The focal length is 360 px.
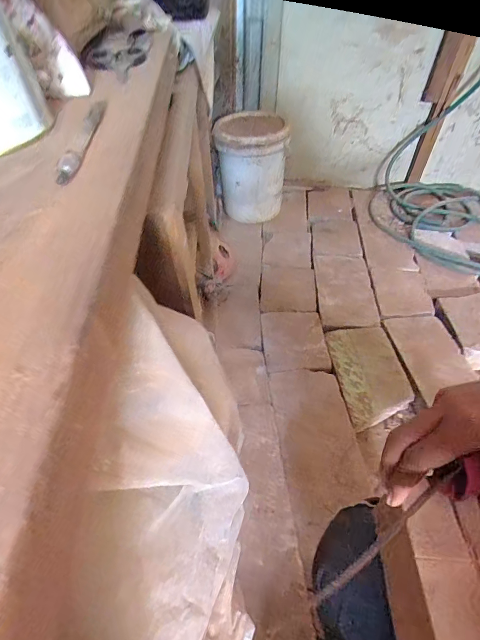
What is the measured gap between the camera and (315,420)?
981 mm

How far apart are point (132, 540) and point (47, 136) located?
312 millimetres

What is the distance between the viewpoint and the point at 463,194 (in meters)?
1.528

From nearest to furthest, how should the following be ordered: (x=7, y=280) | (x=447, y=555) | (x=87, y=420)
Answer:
(x=7, y=280) < (x=87, y=420) < (x=447, y=555)

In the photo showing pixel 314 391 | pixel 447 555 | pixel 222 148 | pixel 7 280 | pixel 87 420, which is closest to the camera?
pixel 7 280

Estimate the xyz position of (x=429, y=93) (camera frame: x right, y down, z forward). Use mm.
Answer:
(631, -755, 1202)

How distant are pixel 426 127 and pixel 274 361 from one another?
0.978 meters

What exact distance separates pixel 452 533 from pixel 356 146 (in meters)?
1.624

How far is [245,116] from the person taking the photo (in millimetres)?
1501

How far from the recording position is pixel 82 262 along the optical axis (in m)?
0.185

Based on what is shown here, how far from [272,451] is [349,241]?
899mm

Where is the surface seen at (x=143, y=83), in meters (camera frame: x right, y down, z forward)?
(-0.100, -0.244, 0.372)

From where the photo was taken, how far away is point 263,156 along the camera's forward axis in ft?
4.525

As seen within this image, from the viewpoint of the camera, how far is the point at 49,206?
219 mm

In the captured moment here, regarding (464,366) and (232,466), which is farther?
(464,366)

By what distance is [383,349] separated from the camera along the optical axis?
111.1cm

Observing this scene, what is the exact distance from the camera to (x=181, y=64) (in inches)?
29.84

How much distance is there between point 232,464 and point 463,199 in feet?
5.407

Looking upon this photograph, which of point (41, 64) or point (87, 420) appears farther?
point (41, 64)

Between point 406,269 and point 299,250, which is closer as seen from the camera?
point 406,269

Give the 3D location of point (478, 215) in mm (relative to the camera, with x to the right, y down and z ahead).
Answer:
(962, -422, 1458)

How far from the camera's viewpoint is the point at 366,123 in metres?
1.368

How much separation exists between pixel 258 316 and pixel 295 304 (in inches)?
5.70
